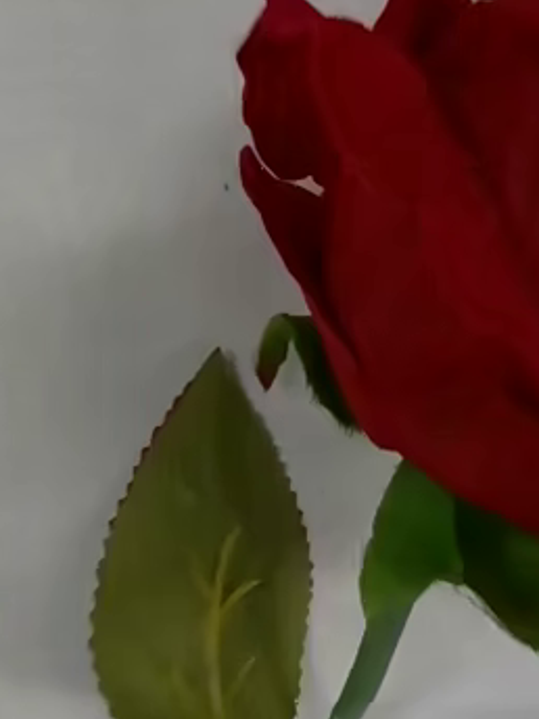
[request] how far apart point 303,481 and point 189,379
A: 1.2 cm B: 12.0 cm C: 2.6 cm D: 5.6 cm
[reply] C
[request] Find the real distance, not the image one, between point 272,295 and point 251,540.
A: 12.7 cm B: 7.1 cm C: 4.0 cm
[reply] C
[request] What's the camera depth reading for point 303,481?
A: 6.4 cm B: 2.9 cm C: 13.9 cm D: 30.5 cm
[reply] C
